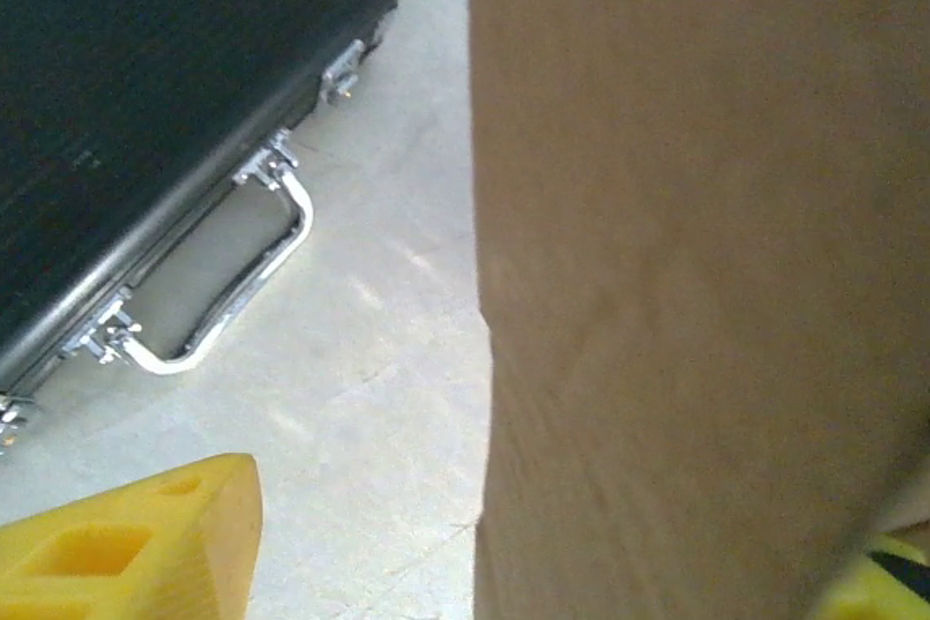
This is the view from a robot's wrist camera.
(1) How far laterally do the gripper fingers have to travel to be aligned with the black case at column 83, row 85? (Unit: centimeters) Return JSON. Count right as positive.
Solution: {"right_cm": -12.0}
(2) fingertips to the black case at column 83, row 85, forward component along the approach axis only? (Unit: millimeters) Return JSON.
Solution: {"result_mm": 163}
